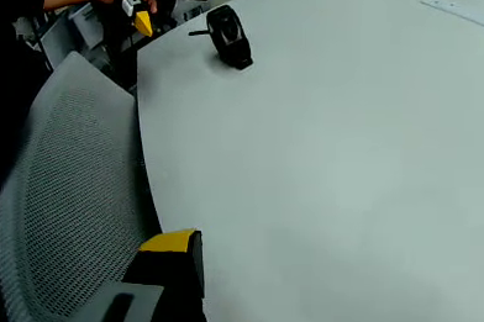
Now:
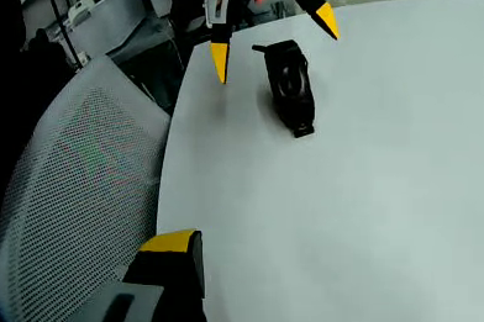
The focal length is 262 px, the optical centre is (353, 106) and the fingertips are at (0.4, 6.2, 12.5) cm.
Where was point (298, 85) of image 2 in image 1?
[235, 31]
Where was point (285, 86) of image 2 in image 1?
[227, 32]
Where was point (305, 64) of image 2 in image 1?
[238, 20]
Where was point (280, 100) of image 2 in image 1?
[225, 48]
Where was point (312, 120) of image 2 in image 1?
[251, 56]
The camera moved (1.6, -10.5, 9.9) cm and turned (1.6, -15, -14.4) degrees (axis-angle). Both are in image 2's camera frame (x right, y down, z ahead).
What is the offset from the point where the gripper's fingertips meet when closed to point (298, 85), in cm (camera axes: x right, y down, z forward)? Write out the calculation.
Match in image 1: (235, 31)
Lens distortion: too large to triangulate
Depth by eye ≈ 29.6 cm
Right of the camera ≈ -6.4 cm
Down from the camera ≈ -2.4 cm
From the fingertips = (right, down, depth) - fingertips = (-6.4, -2.4, 29.6) - (0.4, 6.2, 12.5) = (-6.8, -8.6, 17.1) cm
Is that point where the fingertips would close? no
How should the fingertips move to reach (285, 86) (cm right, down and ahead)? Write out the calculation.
Match in image 1: (227, 32)
Lens distortion: too large to triangulate
Depth by eye ≈ 29.6 cm
Right of the camera = (x - centre x) × depth / focal length = (285 - 353) × 29.6 / 262 = -7.7 cm
Down from the camera = (y - centre y) × depth / focal length = (86 - 106) × 29.6 / 262 = -2.3 cm
From the fingertips = (right, down, depth) - fingertips = (-7.7, -2.3, 29.6) - (0.4, 6.2, 12.5) = (-8.1, -8.5, 17.1) cm
Is that point where the fingertips would close? no
